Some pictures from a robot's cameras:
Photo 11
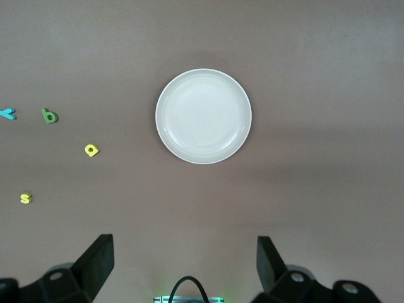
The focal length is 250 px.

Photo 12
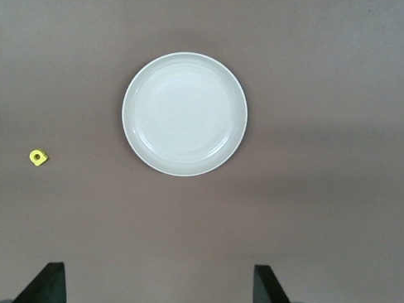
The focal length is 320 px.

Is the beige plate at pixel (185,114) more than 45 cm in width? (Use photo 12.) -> no
